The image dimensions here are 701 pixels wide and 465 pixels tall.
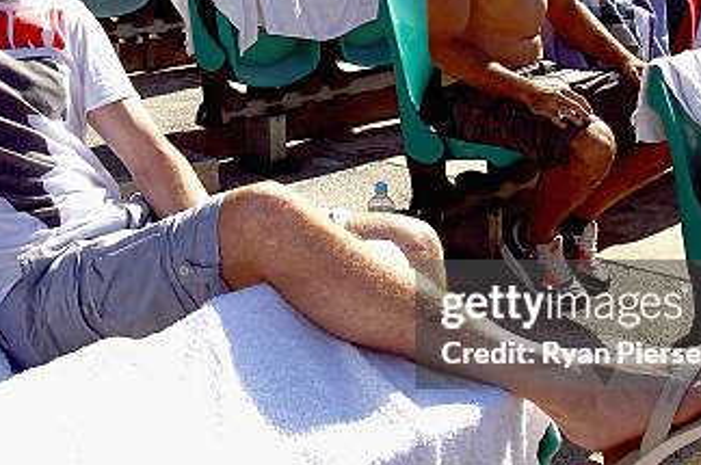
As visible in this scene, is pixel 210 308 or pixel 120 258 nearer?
pixel 210 308

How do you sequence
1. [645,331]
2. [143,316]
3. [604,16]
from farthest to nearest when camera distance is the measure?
[604,16] > [645,331] > [143,316]

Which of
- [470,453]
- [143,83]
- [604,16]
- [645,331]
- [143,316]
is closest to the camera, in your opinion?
[470,453]

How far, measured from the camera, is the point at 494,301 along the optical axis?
273 cm

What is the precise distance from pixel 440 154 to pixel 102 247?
2029 millimetres

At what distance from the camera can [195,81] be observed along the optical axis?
6451mm

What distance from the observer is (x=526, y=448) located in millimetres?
2197

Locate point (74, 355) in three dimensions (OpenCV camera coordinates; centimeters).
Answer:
(-40, 18, 201)

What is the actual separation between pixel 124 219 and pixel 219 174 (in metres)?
2.59

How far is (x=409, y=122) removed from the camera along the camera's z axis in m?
4.44

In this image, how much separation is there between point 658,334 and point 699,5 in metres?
1.84

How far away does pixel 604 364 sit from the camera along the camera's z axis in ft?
7.52

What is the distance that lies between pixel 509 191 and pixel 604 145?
1.64ft

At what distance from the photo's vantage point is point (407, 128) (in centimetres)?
447

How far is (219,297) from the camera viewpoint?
2181mm

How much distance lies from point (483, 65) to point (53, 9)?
1773 mm

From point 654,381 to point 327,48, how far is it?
3462 millimetres

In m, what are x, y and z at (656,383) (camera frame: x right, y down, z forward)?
(0.50, 0.25, 2.33)

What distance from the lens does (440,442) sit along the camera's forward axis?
1988mm

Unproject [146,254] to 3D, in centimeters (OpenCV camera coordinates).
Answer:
(-37, 4, 249)

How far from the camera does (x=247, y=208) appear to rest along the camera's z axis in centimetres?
231

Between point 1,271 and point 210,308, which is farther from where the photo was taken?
point 1,271

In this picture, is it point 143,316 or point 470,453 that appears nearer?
point 470,453
